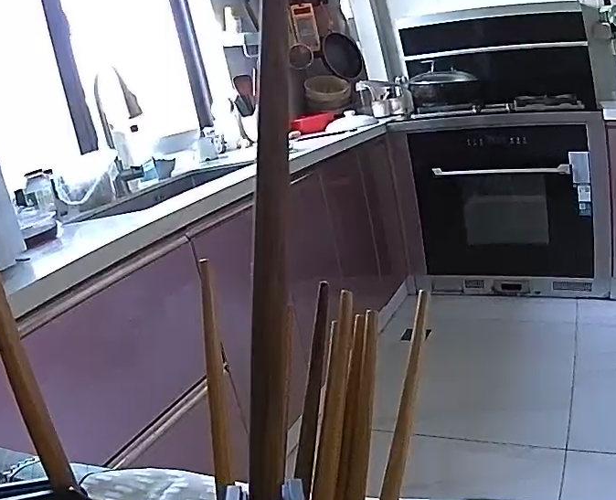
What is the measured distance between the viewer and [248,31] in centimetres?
235.9

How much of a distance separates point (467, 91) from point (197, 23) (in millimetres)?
1188

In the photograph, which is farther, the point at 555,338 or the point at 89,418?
the point at 555,338

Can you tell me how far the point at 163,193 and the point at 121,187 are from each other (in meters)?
0.136

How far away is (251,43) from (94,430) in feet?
6.227

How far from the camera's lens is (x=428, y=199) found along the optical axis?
92.46 inches

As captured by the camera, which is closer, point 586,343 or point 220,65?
point 586,343

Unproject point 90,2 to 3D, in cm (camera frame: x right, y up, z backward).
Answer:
(-76.5, 95.6, -183.4)

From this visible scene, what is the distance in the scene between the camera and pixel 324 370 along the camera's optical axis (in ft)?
0.634

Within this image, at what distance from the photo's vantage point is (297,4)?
2651 millimetres

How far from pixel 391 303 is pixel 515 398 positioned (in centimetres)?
81.9

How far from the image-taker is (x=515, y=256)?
227.3cm

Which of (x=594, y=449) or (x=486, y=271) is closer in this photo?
(x=594, y=449)

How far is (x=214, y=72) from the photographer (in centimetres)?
234.9

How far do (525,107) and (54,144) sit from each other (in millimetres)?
1762

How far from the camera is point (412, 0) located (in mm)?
2585

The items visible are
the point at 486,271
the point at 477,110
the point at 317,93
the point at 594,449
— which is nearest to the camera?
the point at 594,449

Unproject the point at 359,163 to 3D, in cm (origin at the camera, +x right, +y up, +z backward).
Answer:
(19.3, 32.6, -207.4)

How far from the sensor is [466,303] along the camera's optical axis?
7.630 ft

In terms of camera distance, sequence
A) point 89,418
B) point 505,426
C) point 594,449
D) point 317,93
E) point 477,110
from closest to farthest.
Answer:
point 89,418 → point 594,449 → point 505,426 → point 477,110 → point 317,93

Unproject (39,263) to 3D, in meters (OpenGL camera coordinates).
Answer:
(-0.490, -0.010, -0.953)

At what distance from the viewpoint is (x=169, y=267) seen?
1123 mm

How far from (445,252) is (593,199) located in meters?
0.694
